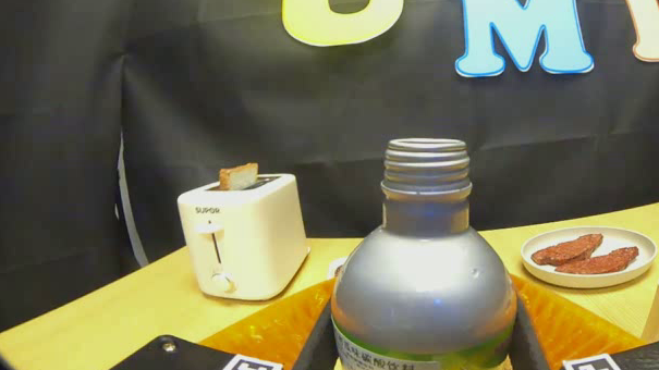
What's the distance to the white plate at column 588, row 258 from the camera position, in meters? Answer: 0.392
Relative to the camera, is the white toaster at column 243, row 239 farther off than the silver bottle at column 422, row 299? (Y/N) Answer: Y
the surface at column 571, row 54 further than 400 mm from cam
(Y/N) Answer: Y
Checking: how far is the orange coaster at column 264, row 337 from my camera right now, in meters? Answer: 0.107
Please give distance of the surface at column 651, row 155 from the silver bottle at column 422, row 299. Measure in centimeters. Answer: 83.7
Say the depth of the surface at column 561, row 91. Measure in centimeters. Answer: 59.1
